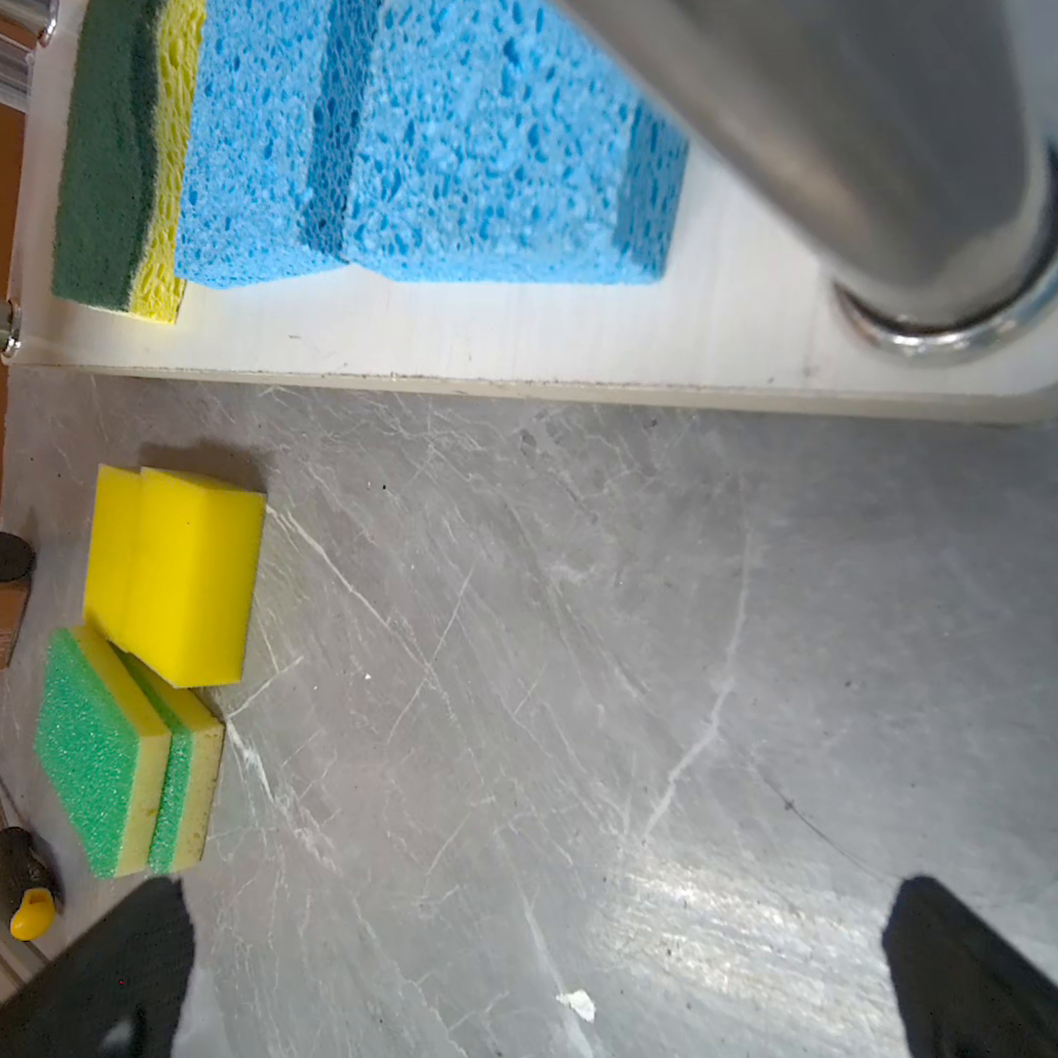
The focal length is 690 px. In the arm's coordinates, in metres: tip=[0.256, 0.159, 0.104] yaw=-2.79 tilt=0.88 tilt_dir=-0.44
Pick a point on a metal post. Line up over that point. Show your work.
Metal post: pixel (820, 43)
Where the gripper would land: (790, 780)
Offset right in the picture ≈ 0.052 m
Offset up in the picture ≈ 0.074 m
Picture right, in the arm's axes = (cos(yaw), sin(yaw)) = (cos(-2.79), sin(-2.79)) = (-0.939, -0.344)
Picture up, in the arm's axes = (-sin(yaw), cos(yaw)) = (0.344, -0.939)
Move = offset right · picture right + offset up · picture up = 0.052 · (-0.939, -0.344) + 0.074 · (0.344, -0.939) = (-0.023, -0.087) m
Goal = tip + move = (0.256, 0.159) + (-0.023, -0.087) = (0.233, 0.072) m
Length of the move = √((-0.023)² + (-0.087)²) = 0.090 m
Already lined up (within 0.02 m)? 0.090 ≥ 0.02, so no
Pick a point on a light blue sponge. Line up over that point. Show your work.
Light blue sponge: pixel (519, 167)
Where the gripper would land: (790, 780)
Offset right in the picture ≈ -0.012 m
Offset up in the picture ≈ 0.110 m
Picture right, in the arm's axes = (cos(yaw), sin(yaw)) = (cos(-2.79), sin(-2.79)) = (-0.939, -0.344)
Picture up, in the arm's axes = (-sin(yaw), cos(yaw)) = (0.344, -0.939)
Move = offset right · picture right + offset up · picture up = -0.012 · (-0.939, -0.344) + 0.110 · (0.344, -0.939) = (0.049, -0.099) m
Goal = tip + move = (0.256, 0.159) + (0.049, -0.099) = (0.305, 0.060) m
Length of the move = √(0.049² + (-0.099)²) = 0.110 m
Already lined up (within 0.02 m)? 0.110 ≥ 0.02, so no
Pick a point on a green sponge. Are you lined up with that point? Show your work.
Green sponge: pixel (101, 732)
Where the gripper would land: (790, 780)
Offset right in the picture ≈ -0.306 m
Offset up in the picture ≈ -0.016 m, after correcting for the viewing angle (in raw pixels, the point is above the landing spot)
Picture right, in the arm's axes = (cos(yaw), sin(yaw)) = (cos(-2.79), sin(-2.79)) = (-0.939, -0.344)
Picture up, in the arm's axes = (-sin(yaw), cos(yaw)) = (0.344, -0.939)
Move = offset right · picture right + offset up · picture up = -0.306 · (-0.939, -0.344) + (-0.016) · (0.344, -0.939) = (0.282, 0.120) m
Goal = tip + move = (0.256, 0.159) + (0.282, 0.120) = (0.538, 0.279) m
Length of the move = √(0.282² + 0.120²) = 0.306 m
Lined up (within 0.02 m)? 0.306 ≥ 0.02, so no
